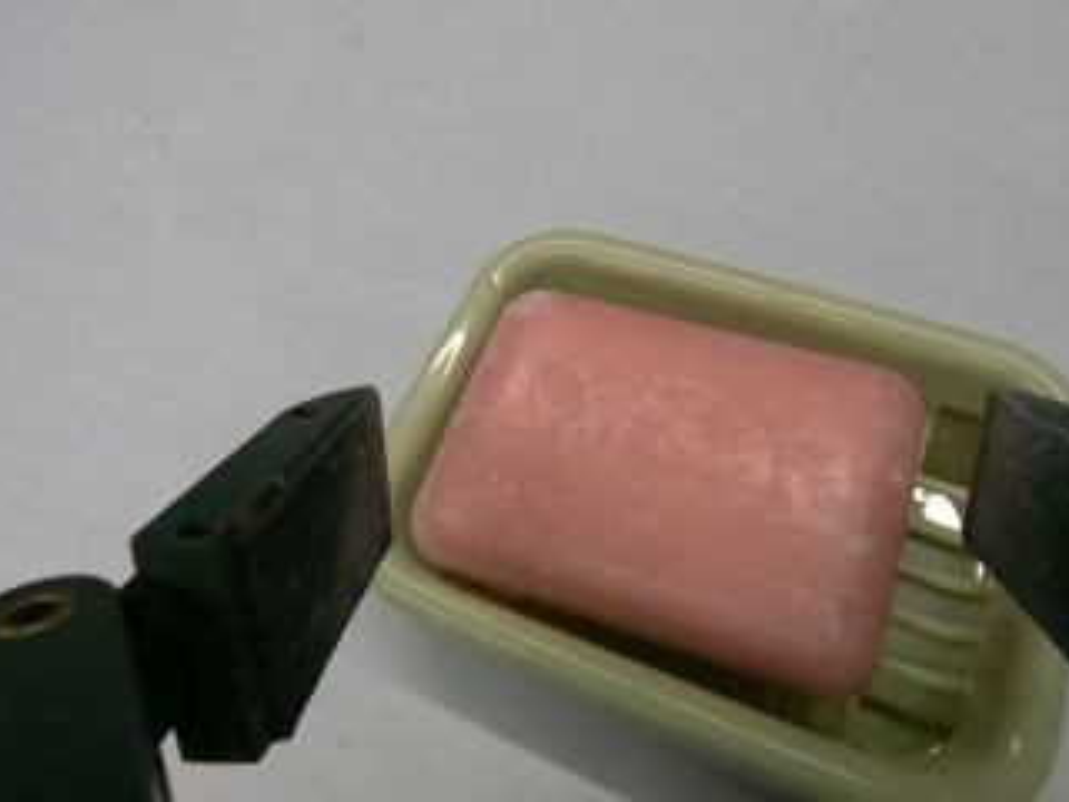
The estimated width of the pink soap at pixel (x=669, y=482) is 52 mm.
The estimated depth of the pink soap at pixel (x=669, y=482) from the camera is 114 mm.
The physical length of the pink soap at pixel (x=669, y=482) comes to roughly 74 mm.
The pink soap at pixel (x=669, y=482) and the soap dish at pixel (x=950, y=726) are 59 mm apart.
